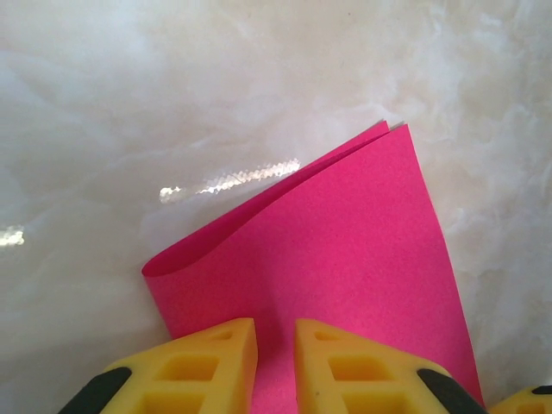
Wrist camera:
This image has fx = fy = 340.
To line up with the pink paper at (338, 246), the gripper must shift right.
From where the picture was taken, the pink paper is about 0.11 m away.
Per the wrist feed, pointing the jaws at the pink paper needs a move up.
